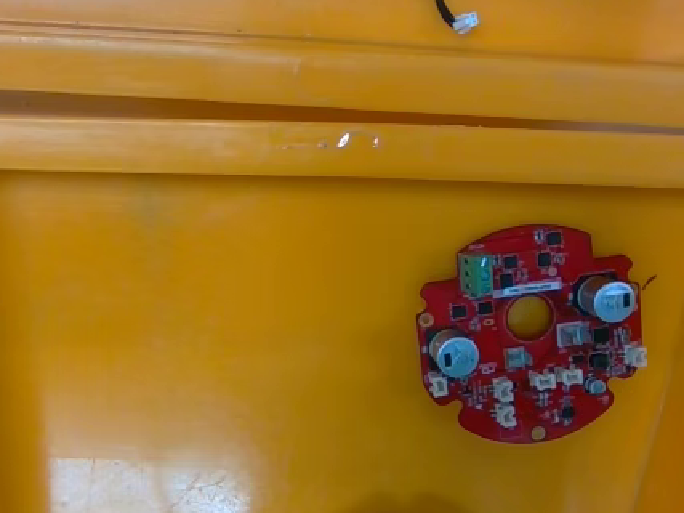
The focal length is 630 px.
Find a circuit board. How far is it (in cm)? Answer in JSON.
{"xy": [564, 377], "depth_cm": 25.5}
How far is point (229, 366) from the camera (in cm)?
26.7
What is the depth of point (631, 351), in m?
0.253
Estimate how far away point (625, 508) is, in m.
0.295
